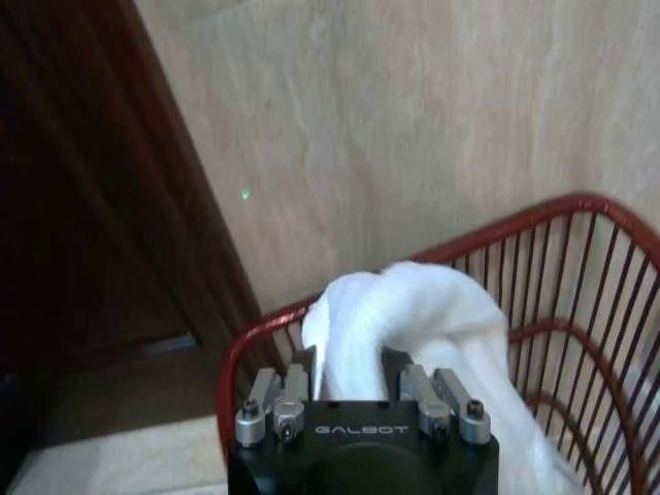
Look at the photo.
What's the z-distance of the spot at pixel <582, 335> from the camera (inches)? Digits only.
15.4

